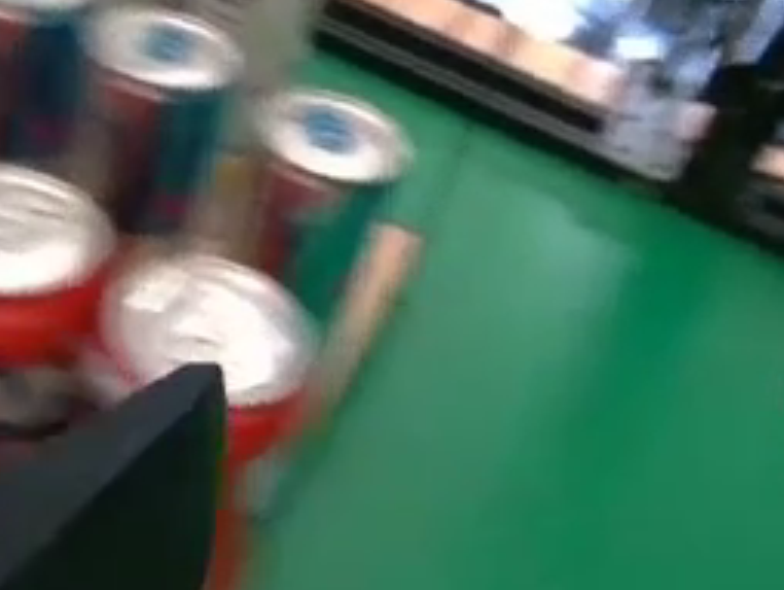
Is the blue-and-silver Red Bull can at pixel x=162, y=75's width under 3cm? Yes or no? No
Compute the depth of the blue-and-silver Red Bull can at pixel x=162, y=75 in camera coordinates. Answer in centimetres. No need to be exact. 35
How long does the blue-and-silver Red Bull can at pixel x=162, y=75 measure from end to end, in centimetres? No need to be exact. 8
